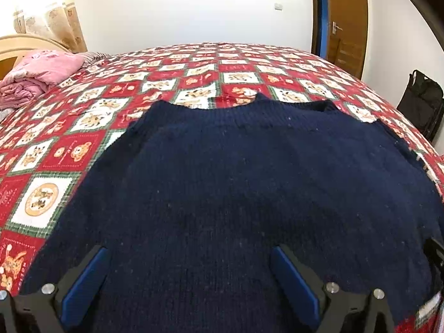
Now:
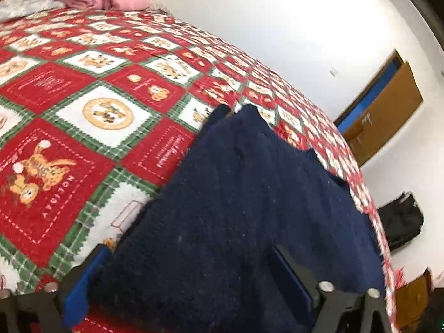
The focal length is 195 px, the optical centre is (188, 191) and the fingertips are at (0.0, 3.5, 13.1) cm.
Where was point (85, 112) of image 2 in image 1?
[26, 209]
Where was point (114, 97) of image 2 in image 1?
[43, 182]
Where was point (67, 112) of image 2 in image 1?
[16, 216]
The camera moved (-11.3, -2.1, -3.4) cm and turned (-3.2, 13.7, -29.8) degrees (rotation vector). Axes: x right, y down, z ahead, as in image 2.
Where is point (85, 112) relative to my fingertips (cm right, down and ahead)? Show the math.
In image 1: (26, 209)
Lens distortion: too large to triangulate
Estimated depth ≈ 15.6 cm
Right of the camera ≈ -9.8 cm
Down from the camera ≈ -7.5 cm
From the fingertips = (right, down, depth) - fingertips = (-9.8, -7.5, 15.6) - (0.0, 3.5, 13.1) = (-9.8, -11.0, 2.5) cm
Between the fingers? no
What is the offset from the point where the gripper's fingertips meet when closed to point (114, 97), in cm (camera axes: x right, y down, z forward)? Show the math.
In image 1: (43, 182)
Lens distortion: too large to triangulate
Estimated depth ≈ 18.6 cm
Right of the camera ≈ -8.2 cm
Down from the camera ≈ -10.4 cm
From the fingertips = (right, down, depth) - fingertips = (-8.2, -10.4, 18.6) - (0.0, 3.5, 13.1) = (-8.2, -13.9, 5.5) cm
Between the fingers? no
